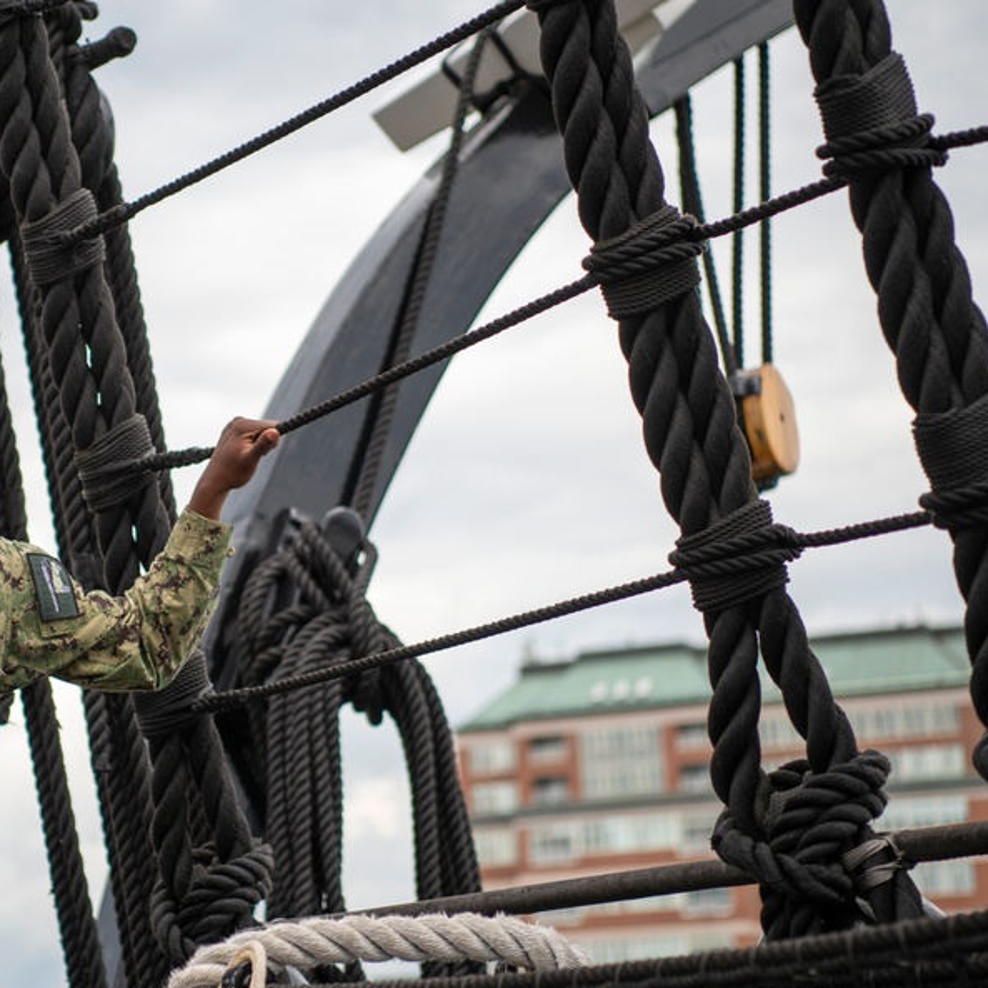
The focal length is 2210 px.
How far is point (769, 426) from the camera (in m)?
5.434
